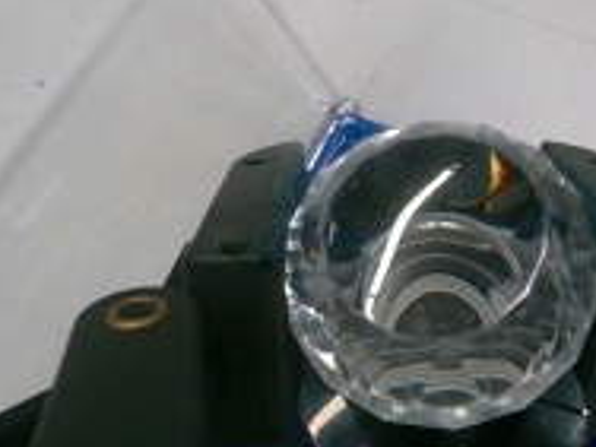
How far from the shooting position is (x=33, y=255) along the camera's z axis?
0.17 metres

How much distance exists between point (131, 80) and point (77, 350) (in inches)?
4.75

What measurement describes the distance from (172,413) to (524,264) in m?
0.05

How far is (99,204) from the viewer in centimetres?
17.1

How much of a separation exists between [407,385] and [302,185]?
3.7 cm

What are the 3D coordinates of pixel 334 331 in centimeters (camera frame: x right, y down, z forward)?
(0.5, 1.4, 8.7)

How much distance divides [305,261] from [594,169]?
4.6 cm

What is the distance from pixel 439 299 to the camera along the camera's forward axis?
0.294 feet

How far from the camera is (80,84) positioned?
0.18 metres

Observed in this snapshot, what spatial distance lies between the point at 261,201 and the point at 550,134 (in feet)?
0.30

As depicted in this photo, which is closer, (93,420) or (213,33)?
(93,420)

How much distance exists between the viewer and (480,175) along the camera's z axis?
94 mm

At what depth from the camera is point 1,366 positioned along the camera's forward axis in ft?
0.52

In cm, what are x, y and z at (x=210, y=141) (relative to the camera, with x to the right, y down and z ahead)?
(-2.0, -2.0, 17.2)

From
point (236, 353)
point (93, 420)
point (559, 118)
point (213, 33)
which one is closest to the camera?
point (93, 420)

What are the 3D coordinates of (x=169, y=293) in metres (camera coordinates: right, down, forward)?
(-0.015, 0.008, 0.083)

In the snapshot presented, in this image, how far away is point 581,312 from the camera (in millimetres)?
84

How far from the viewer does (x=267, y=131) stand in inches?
6.69

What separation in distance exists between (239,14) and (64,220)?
69mm

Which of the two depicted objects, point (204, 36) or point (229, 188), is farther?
point (204, 36)

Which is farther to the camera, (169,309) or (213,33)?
(213,33)

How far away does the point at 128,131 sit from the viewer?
0.18 m

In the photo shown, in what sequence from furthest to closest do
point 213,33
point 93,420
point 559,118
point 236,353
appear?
point 213,33 > point 559,118 > point 236,353 > point 93,420
